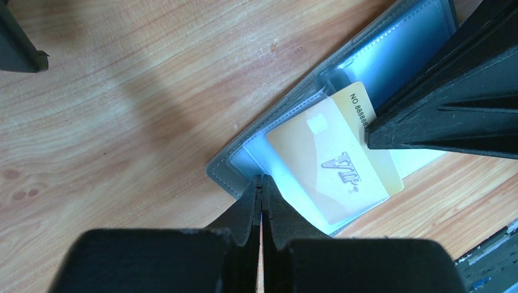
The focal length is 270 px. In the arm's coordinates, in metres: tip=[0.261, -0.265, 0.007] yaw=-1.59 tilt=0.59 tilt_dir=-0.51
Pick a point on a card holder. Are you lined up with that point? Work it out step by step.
Card holder: pixel (418, 21)
Going straight down, the gripper lands at: (259, 176)
Offset right in the picture ≈ 0.079 m
Offset up in the picture ≈ 0.084 m
Picture right, in the arm's axes = (cos(yaw), sin(yaw)) = (cos(-1.59), sin(-1.59)) = (-0.019, -1.000)
Picture up, in the arm's axes = (-sin(yaw), cos(yaw)) = (1.000, -0.019)
Move = offset right · picture right + offset up · picture up = 0.079 · (-0.019, -1.000) + 0.084 · (1.000, -0.019) = (0.082, -0.081) m
New position = tip + move = (0.261, -0.265) + (0.082, -0.081) = (0.343, -0.346) m
Distance to move = √(0.082² + (-0.081)²) = 0.115 m
Lined up (within 0.02 m)? 0.115 ≥ 0.02, so no
